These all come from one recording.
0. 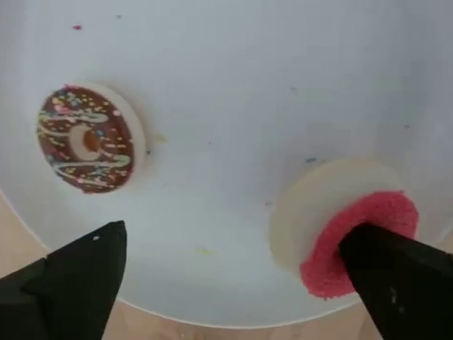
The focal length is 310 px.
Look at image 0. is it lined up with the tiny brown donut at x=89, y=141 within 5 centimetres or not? no
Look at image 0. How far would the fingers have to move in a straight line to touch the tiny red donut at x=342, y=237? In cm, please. 3.6 centimetres
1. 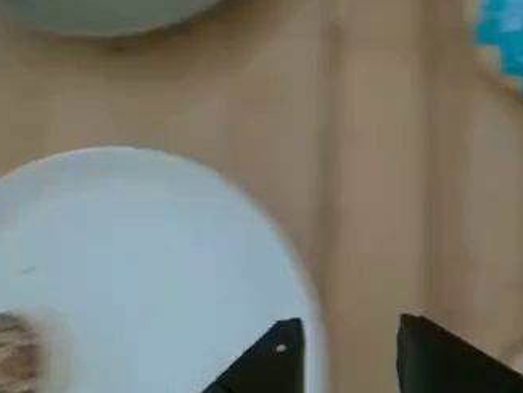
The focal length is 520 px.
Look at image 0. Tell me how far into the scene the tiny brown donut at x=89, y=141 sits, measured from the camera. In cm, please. 12.8 centimetres
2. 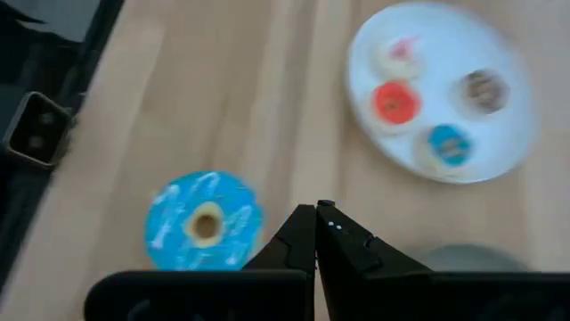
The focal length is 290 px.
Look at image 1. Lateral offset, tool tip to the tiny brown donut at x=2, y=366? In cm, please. 14.1 centimetres to the left
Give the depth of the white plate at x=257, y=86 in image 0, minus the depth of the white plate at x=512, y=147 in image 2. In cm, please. -16.3 centimetres
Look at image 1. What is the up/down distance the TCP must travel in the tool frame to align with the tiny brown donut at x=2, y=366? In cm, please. 7.6 centimetres down
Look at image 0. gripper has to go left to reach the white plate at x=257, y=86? no
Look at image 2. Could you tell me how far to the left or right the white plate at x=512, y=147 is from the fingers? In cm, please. 21.3 centimetres to the right
